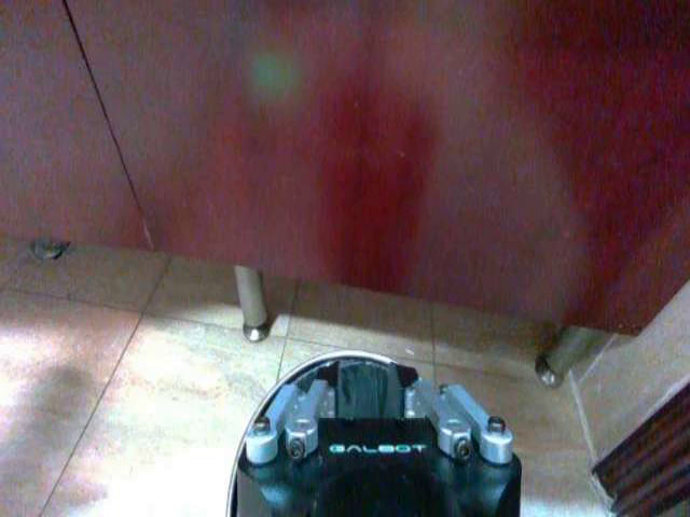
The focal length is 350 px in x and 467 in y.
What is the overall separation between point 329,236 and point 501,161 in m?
0.23

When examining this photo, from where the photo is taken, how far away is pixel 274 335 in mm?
733

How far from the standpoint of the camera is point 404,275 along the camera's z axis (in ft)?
1.72

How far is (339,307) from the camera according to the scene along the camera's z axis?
0.78 metres

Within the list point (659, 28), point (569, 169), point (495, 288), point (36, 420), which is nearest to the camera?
point (659, 28)

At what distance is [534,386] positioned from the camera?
28.08 inches

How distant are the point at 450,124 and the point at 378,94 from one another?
83 millimetres

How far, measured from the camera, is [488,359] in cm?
73.9

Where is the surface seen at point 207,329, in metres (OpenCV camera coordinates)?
(-0.292, 0.095, 0.729)

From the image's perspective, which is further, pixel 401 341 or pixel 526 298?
pixel 401 341

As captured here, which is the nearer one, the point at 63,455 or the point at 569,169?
the point at 569,169

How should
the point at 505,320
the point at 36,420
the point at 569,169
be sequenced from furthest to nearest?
the point at 505,320
the point at 36,420
the point at 569,169

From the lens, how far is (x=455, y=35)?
0.33m

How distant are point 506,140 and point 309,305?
1.622 feet

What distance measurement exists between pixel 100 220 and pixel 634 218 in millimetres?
729

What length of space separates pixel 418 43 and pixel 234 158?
0.24 metres

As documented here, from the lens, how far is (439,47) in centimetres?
34.3

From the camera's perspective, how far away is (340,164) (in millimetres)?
431

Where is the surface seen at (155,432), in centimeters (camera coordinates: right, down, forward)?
(-33.6, 21.5, 61.2)

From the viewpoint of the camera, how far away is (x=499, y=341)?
76.1 cm

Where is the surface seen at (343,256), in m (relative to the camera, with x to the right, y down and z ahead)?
(-0.007, -0.012, 0.516)

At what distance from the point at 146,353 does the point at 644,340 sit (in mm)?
868

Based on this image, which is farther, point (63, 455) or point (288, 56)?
point (63, 455)
